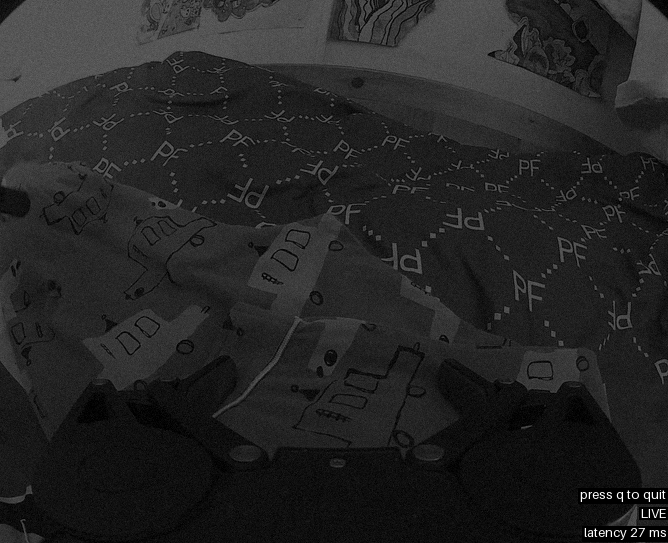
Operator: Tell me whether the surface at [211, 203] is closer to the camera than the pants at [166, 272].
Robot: No.
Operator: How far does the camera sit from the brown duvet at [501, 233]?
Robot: 216 mm.
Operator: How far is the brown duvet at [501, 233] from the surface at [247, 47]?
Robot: 609 mm.
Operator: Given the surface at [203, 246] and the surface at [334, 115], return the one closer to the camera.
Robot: The surface at [203, 246].
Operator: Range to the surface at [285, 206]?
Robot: 275 mm.
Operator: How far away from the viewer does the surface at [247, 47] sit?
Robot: 477 mm.
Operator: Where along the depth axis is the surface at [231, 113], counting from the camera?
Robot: 337 mm.
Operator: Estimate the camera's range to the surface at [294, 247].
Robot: 200 mm.
